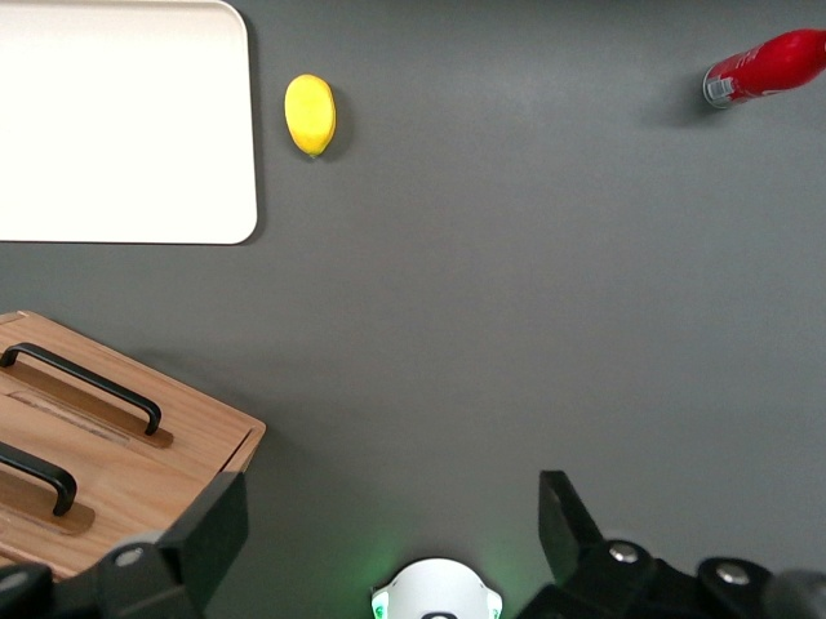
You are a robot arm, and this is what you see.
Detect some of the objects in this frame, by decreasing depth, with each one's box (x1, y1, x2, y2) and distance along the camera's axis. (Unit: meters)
white tray: [0, 0, 257, 244]; 0.576 m
yellow lemon: [285, 74, 336, 157]; 0.539 m
wooden box: [0, 312, 265, 578]; 0.504 m
red bottle: [703, 30, 826, 108]; 0.445 m

